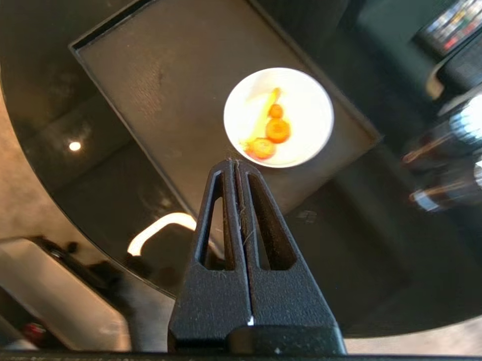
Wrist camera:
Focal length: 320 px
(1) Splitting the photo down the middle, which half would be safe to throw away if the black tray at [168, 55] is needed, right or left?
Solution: right
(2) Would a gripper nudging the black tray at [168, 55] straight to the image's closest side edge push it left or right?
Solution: left
